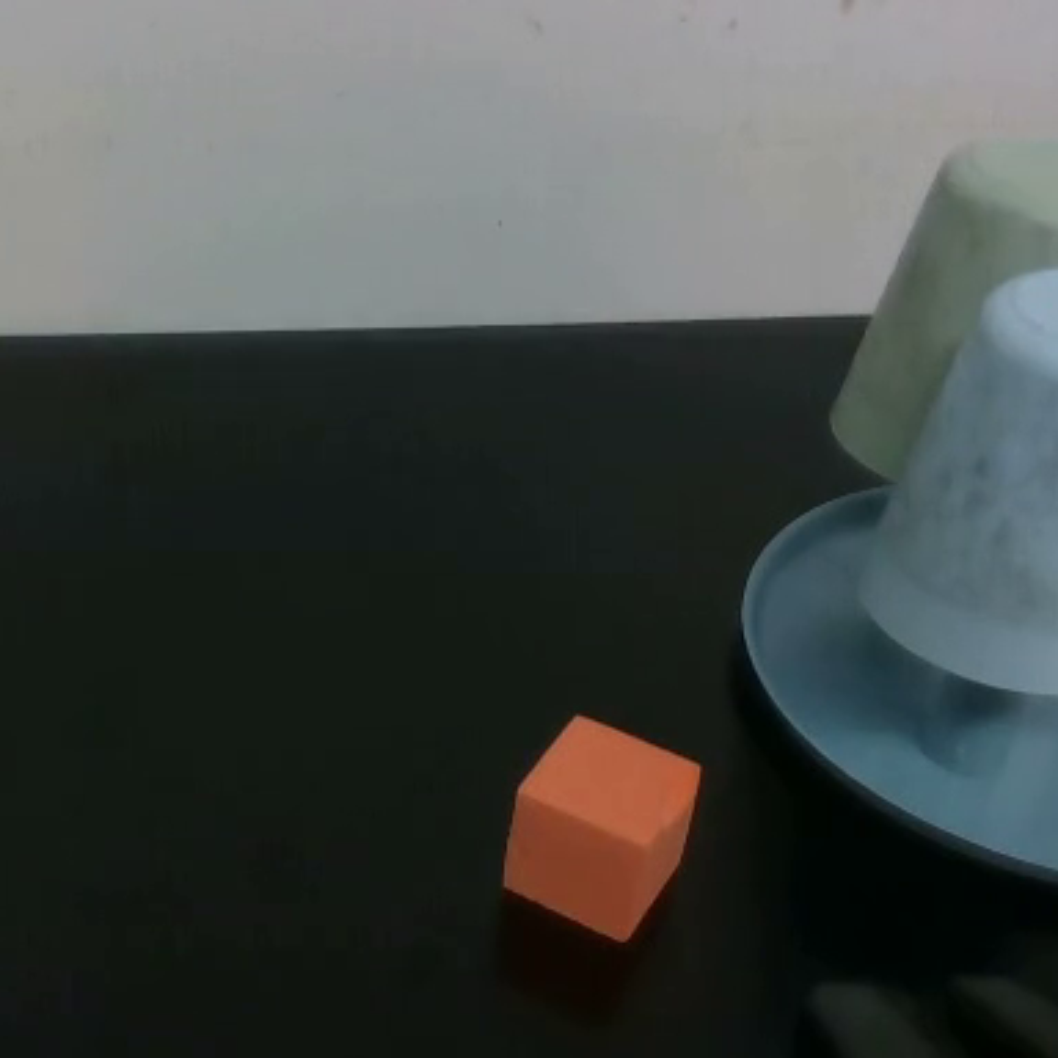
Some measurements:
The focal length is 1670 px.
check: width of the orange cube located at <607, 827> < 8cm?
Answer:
yes
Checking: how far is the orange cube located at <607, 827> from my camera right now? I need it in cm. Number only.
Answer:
42.4
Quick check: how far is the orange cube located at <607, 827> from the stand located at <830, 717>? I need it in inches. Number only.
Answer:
4.6
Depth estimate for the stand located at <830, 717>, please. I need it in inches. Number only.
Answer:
19.8
